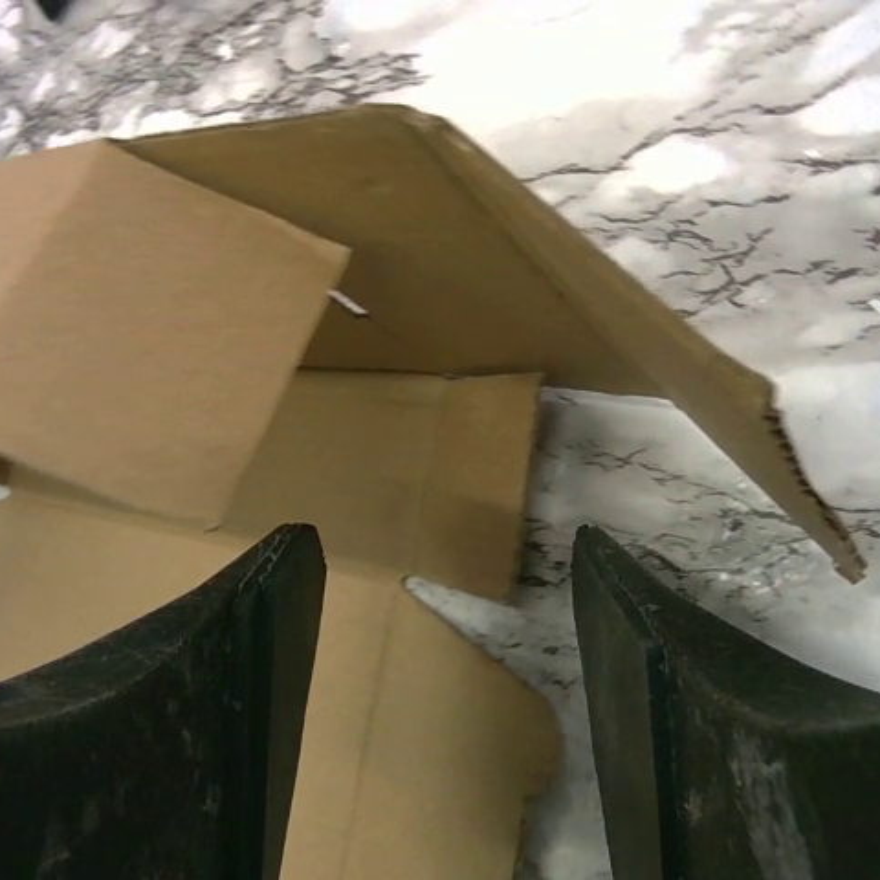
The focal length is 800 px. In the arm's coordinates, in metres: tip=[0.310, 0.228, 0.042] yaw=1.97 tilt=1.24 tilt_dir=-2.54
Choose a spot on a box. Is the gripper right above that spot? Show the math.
Box: at (48, 321)
Going straight down, the gripper lands at: (444, 545)
Gap right in the image ~ -0.015 m
Gap up in the image ~ 0.019 m
Image right, in the arm's axes = (cos(yaw), sin(yaw)) = (cos(1.97), sin(1.97)) = (-0.389, 0.921)
Image up, in the arm's axes = (-sin(yaw), cos(yaw)) = (-0.921, -0.389)
Move = gap right * image right + gap up * image up = -0.015 * (-0.389, 0.921) + 0.019 * (-0.921, -0.389) = (-0.012, -0.021) m
New position = tip + move = (0.310, 0.228) + (-0.012, -0.021) = (0.298, 0.207) m
Distance to move = sqrt((-0.012)**2 + (-0.021)**2) = 0.024 m
Lined up (within 0.02 m)? 0.024 >= 0.02, so no
